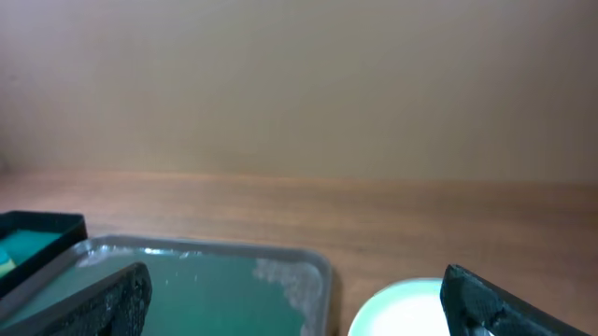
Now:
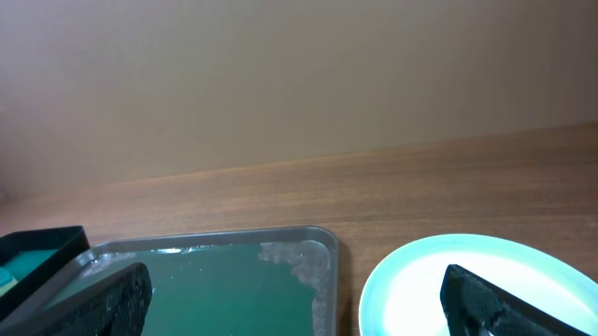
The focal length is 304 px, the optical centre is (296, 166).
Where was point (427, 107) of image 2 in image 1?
[431, 147]
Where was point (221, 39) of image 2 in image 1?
[244, 52]
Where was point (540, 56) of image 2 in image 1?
[543, 117]
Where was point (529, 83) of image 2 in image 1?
[530, 140]
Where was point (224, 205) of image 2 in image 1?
[224, 213]
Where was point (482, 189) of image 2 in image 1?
[473, 236]
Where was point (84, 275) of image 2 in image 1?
[80, 265]
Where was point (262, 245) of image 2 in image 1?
[257, 261]
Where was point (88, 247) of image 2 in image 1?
[86, 237]
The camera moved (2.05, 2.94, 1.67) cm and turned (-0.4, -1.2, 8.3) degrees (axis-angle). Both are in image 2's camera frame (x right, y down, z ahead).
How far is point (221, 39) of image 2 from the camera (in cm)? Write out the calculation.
In image 1: (244, 52)
Lens distortion: small
With the camera's turn undone = (244, 52) rotated by (0.4, 1.2, -8.3) degrees = (234, 58)
Disparity in y = 58 - 39 = 19 px
Pixels from centre = 58 - 166 = -108 px
Depth = (focal length * move down - pixels from centre * move ahead) / disparity = (304 * 2.94 - (-108) * 1.67) / 19 = (893.76 - (-180.36)) / 19 = 1074.12 / 19 = 56.5 cm
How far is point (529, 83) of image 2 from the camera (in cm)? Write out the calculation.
In image 1: (530, 140)
Lens distortion: small
With the camera's turn undone = (530, 140) rotated by (0.4, 1.2, -8.3) degrees = (534, 103)
Disparity in y = 103 - 83 = 20 px
Pixels from centre = 103 - 166 = -63 px
Depth = (focal length * move down - pixels from centre * move ahead) / disparity = (304 * 2.94 - (-63) * 1.67) / 20 = (893.76 - (-105.21)) / 20 = 998.97 / 20 = 49.9 cm
